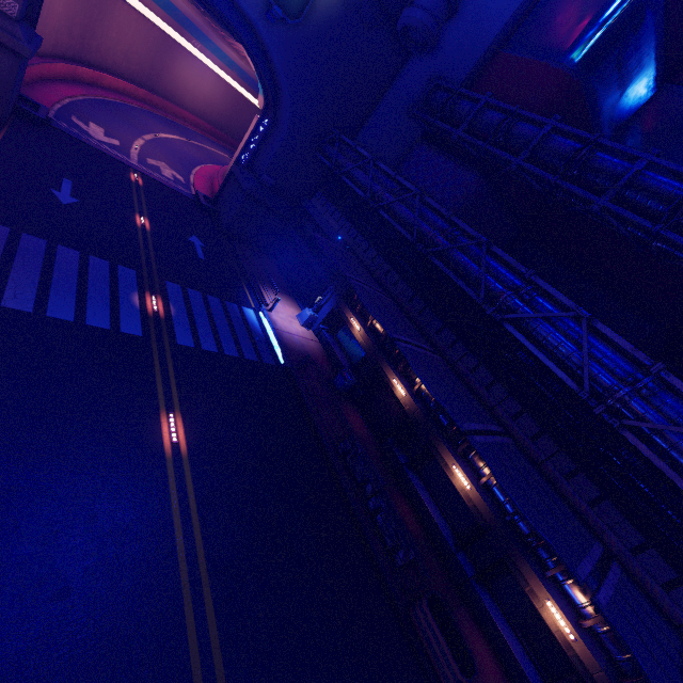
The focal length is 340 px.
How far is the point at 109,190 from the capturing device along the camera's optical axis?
19.8 metres

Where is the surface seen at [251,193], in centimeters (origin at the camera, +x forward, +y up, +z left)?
(2495, 1080, 659)

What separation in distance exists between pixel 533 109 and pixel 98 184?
85.2 feet

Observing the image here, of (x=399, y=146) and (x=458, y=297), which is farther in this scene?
(x=399, y=146)

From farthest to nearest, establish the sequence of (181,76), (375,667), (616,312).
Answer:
(181,76) > (616,312) > (375,667)

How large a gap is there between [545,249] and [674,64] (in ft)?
43.7

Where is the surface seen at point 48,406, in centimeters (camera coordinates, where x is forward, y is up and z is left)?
(902, -170, 773)

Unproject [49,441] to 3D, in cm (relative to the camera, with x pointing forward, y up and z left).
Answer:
(843, -246, 720)

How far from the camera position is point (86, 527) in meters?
7.65

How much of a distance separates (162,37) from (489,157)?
41194mm

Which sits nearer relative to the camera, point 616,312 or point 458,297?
point 458,297

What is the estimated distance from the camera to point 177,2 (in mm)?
33781

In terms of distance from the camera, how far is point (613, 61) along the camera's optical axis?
20.1m

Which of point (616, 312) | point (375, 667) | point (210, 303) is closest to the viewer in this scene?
point (375, 667)

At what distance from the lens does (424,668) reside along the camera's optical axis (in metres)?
10.3

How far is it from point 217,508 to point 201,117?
59.1 meters

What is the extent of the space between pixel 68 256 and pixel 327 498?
1396cm

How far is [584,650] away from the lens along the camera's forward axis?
1072cm

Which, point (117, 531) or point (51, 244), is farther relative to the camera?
point (51, 244)

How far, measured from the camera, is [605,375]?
10.9m

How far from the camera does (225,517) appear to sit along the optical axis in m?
9.88

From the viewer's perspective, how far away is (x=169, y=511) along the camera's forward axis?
9000 millimetres

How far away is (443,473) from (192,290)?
15.3 metres
